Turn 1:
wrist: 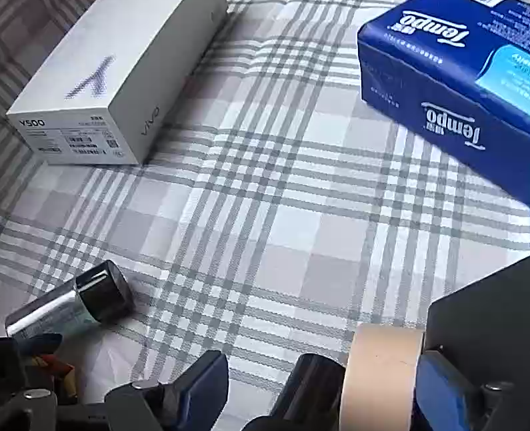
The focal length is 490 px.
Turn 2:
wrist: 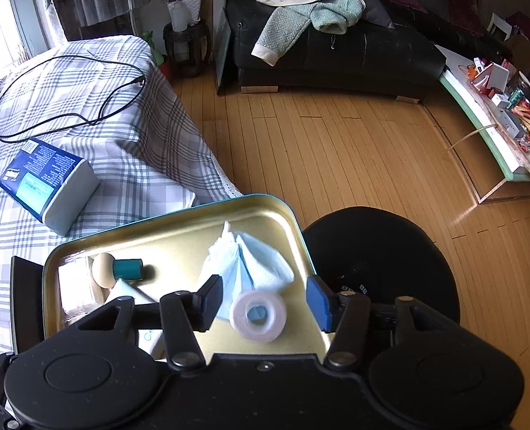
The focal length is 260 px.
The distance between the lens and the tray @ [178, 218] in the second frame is 0.274 metres.
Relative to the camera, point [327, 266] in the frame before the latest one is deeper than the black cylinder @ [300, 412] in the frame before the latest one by 0.064 metres.
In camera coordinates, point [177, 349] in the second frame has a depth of 0.059 metres.
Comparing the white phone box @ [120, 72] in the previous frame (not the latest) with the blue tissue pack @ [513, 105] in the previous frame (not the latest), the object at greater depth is the white phone box.
